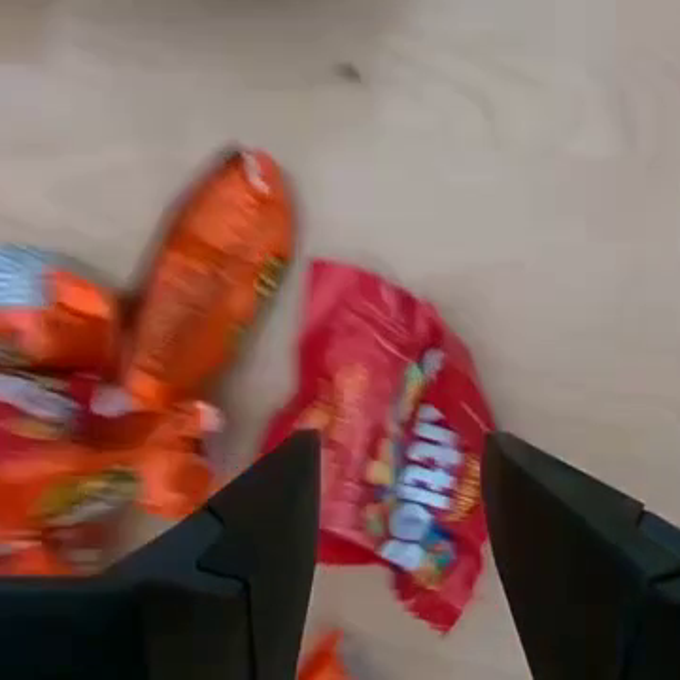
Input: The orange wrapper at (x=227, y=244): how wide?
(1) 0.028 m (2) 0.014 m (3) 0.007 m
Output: 1
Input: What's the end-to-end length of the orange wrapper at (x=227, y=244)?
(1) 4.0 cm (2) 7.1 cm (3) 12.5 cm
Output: 2
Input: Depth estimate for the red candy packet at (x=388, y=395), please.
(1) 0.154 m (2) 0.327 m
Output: 1
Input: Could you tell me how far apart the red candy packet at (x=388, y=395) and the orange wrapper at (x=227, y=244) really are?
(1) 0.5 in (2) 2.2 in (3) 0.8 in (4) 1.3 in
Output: 2
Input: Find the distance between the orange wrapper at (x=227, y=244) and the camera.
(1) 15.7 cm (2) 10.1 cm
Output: 1
